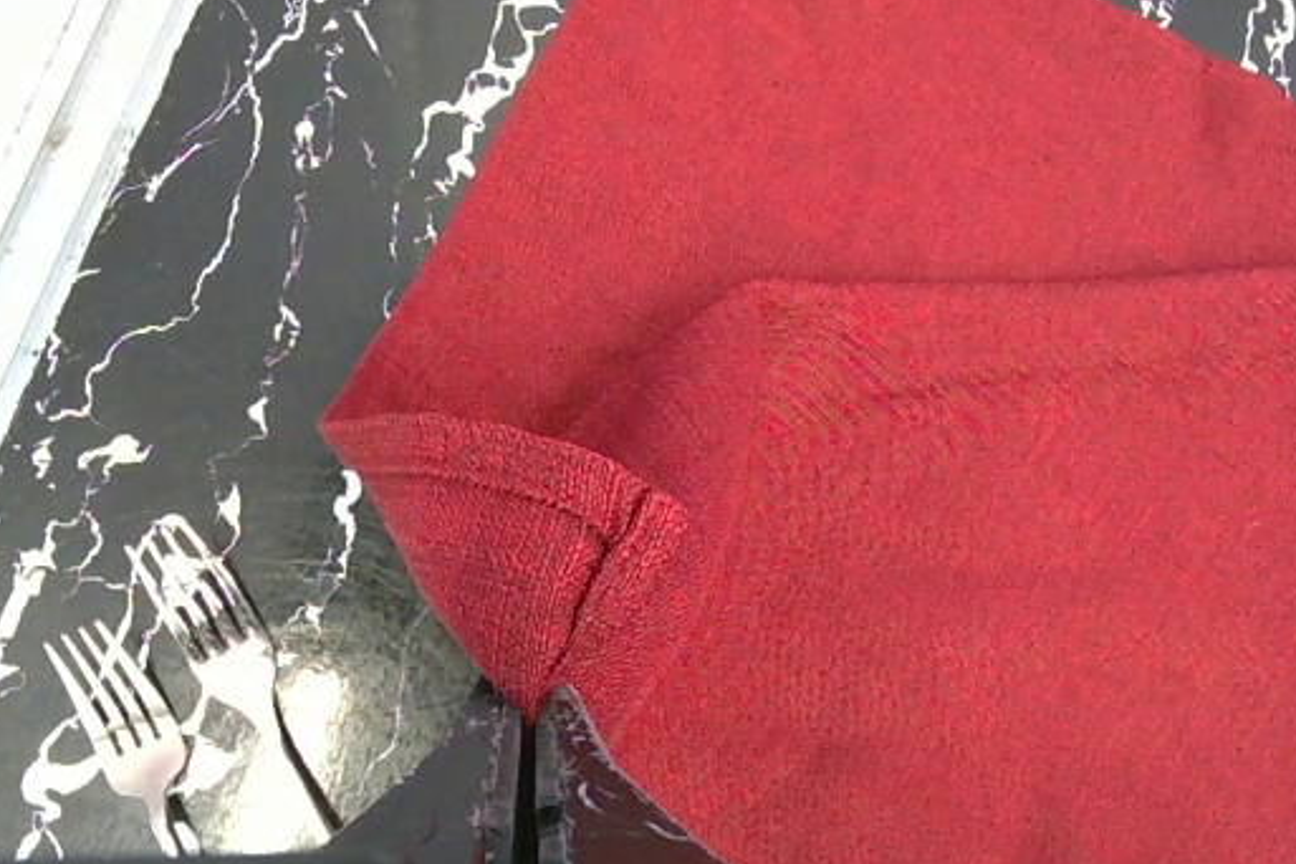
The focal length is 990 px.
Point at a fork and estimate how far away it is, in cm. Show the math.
Pixel: (132, 731)
Opposite edges: (96, 760), (176, 722)
Size in pixels = sqrt((176 - 96)**2 + (760 - 722)**2) = 89 px
True size ~ 2.8 cm
Depth = focal length * true size / size in pixels = 990 * 2.8 / 89 = 31.1 cm
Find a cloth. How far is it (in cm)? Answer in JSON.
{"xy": [852, 395], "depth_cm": 35.4}
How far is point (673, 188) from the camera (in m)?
0.36
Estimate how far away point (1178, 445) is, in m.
0.36
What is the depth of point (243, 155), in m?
0.35
